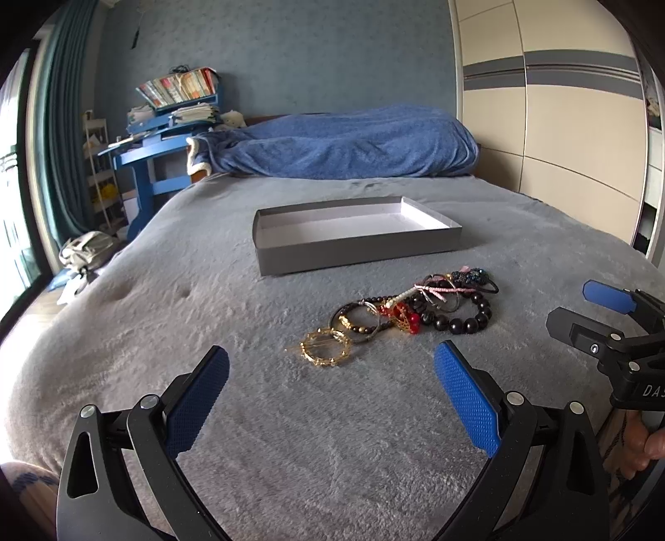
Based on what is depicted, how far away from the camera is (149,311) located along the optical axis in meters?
0.233

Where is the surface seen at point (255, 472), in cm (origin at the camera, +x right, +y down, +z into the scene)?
(-4.2, 10.8, 10.5)

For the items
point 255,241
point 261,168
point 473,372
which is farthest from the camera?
point 261,168

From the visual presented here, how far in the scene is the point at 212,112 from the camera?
1.077m

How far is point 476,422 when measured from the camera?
6.5 cm

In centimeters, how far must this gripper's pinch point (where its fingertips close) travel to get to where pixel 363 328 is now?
8.8

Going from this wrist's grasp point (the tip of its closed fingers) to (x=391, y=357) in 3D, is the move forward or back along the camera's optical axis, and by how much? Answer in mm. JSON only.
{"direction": "forward", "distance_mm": 54}

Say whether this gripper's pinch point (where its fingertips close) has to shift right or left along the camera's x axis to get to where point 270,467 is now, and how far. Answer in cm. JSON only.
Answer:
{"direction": "left", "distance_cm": 3.4}

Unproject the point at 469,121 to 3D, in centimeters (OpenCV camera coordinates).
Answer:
(113.3, -127.4, 162.7)

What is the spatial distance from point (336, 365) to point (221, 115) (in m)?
1.853

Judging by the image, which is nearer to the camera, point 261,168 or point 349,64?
point 261,168

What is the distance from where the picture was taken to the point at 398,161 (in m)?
1.036

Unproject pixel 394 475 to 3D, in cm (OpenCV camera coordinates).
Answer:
(3.3, 10.6, 10.2)

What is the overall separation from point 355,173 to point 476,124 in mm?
1390

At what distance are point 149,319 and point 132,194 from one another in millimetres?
1922

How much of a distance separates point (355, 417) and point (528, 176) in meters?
1.754

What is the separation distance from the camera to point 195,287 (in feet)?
0.923

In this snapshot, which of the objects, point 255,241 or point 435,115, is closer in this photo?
point 255,241

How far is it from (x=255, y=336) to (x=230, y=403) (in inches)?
2.80

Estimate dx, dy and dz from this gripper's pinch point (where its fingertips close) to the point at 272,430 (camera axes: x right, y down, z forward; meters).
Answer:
(-0.036, 0.059, 0.001)

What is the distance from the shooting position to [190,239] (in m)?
0.408

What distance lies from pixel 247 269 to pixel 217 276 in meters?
0.041

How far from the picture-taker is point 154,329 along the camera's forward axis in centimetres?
20.7

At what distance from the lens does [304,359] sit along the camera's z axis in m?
0.186

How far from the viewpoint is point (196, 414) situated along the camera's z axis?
2.86 inches

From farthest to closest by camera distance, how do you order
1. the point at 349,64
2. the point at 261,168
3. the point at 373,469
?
the point at 349,64 > the point at 261,168 > the point at 373,469
